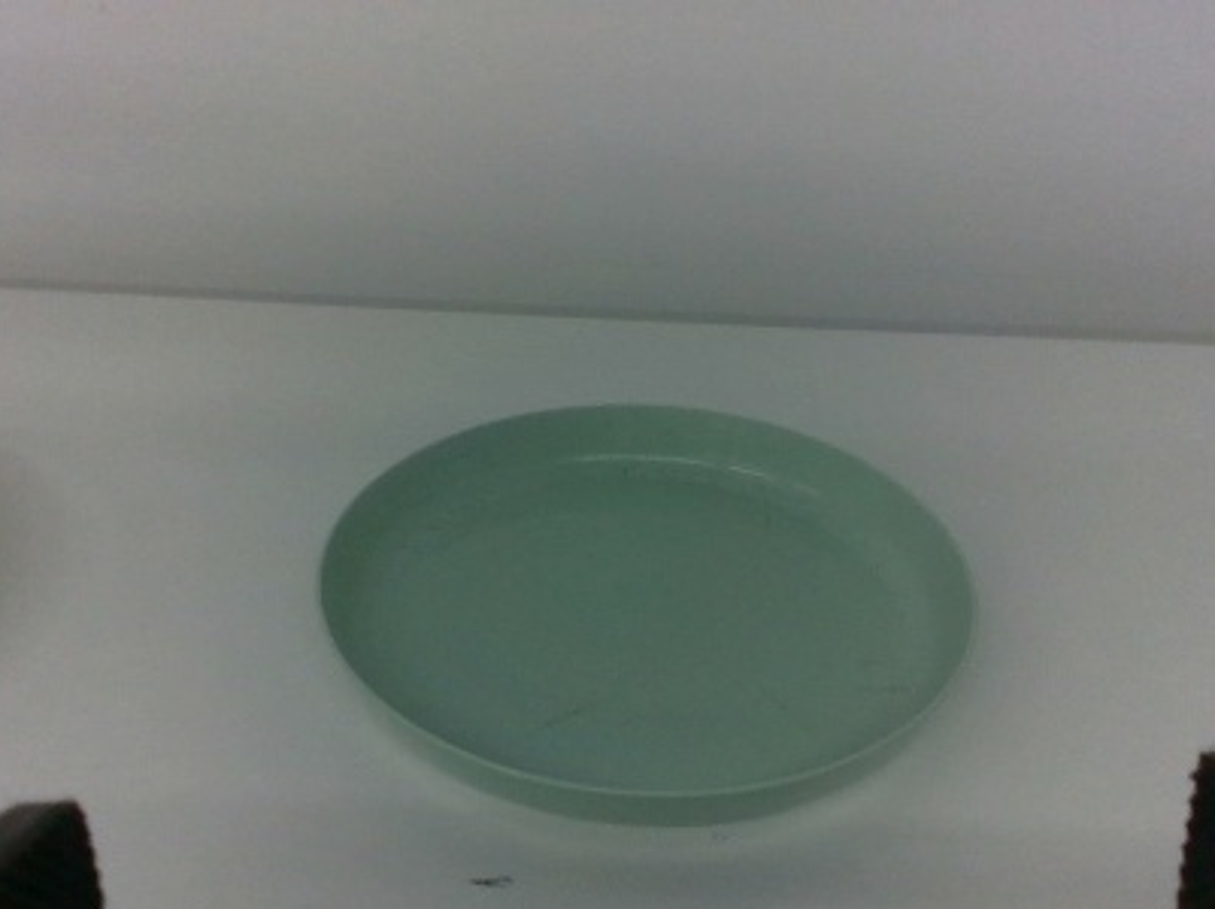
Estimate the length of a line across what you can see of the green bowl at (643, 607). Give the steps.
Real size ≈ 19.0 cm
Edges: (325, 616), (974, 616)
Apparent size = 974 - 325 = 649 px
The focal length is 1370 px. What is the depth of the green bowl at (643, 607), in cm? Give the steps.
Distance = focal length × real size / apparent size = 1370 × 19.0 / 649 = 40.1 cm
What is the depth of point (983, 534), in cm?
45.6
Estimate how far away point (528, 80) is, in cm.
57.6
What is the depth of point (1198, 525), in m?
0.47
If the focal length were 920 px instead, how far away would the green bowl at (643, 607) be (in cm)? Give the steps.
Distance = focal length × real size / apparent size = 920 × 19.0 / 649 = 26.9 cm
